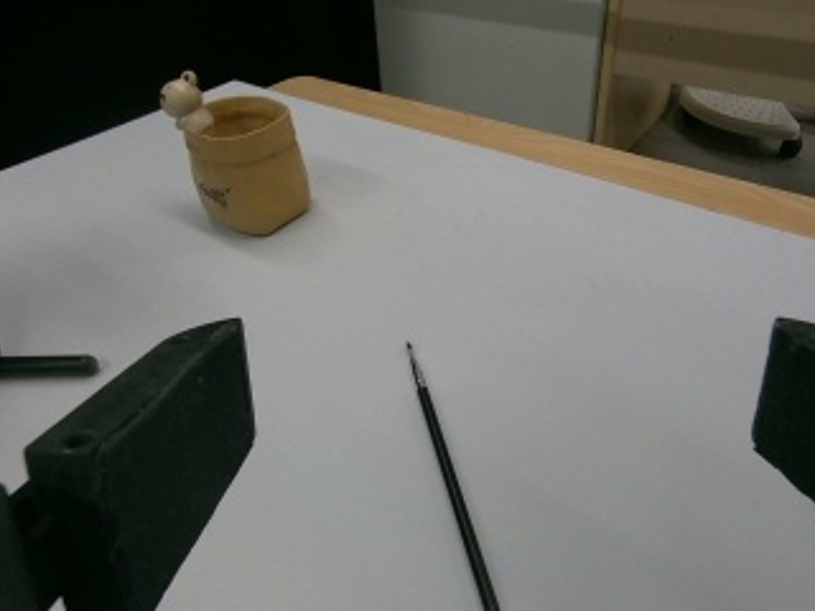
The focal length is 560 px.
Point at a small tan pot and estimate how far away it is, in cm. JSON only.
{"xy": [248, 171], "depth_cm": 37.2}
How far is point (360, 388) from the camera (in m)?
0.291
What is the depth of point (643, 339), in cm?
30.6
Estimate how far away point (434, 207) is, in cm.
42.3
